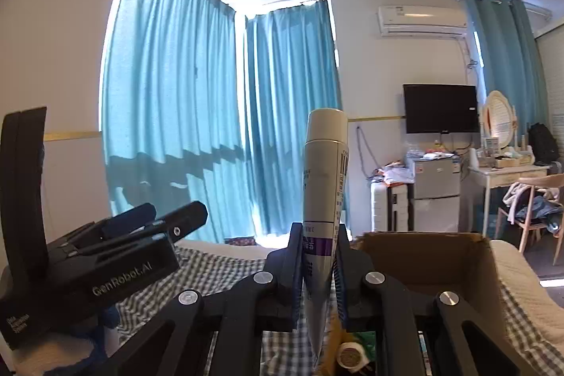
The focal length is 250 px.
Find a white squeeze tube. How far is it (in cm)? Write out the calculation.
Pixel: (324, 174)
Opposite edges: (302, 236), (337, 238)
Size in the image = sqrt((337 - 302)^2 + (238 - 236)^2) = 35 px
True size ≈ 1.4 cm
Distance from the camera = focal length * true size / size in the image = 250 * 1.4 / 35 = 10.0 cm
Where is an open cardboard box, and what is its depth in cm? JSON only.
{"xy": [469, 258], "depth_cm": 34.3}
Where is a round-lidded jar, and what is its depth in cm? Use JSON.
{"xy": [352, 357], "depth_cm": 24.3}
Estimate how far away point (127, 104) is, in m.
0.91
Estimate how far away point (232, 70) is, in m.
2.07
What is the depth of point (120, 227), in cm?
14.7
